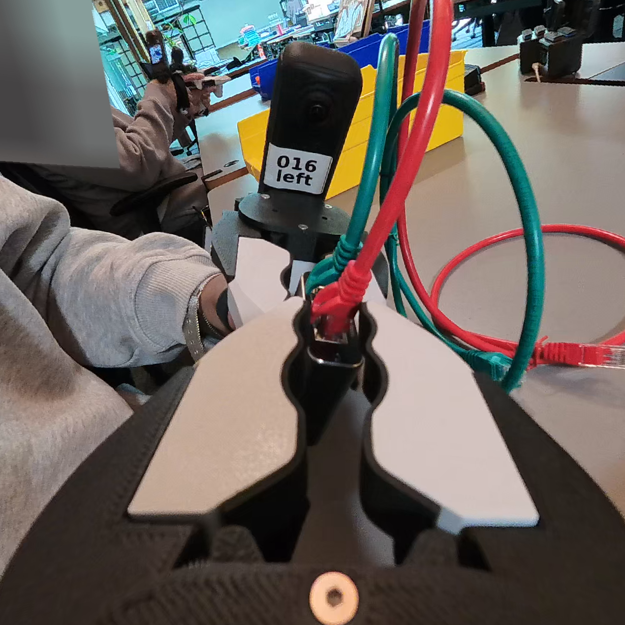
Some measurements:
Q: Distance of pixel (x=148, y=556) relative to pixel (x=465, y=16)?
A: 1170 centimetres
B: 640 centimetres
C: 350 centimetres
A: C
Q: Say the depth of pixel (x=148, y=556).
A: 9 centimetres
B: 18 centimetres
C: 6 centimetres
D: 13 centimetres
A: C
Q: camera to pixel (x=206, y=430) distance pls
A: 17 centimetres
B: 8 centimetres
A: B
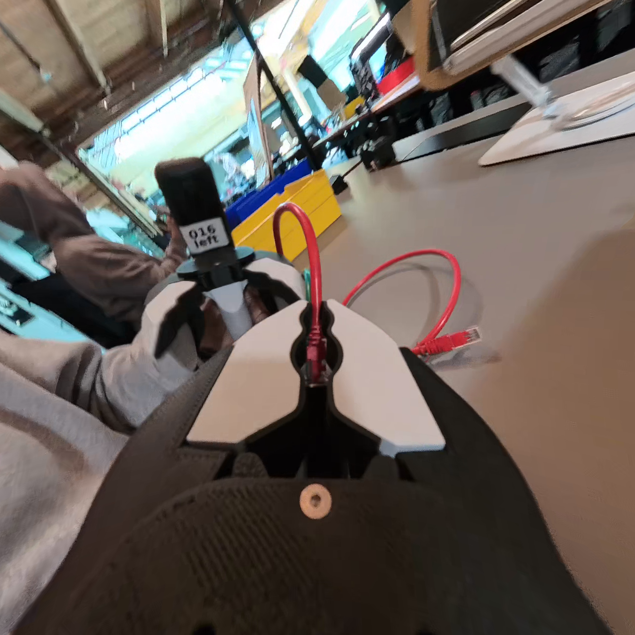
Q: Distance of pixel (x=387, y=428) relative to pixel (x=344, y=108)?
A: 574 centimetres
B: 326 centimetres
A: B
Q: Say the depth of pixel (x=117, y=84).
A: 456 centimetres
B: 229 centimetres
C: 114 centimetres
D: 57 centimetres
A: A
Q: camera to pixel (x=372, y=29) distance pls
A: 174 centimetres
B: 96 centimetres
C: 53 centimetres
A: A
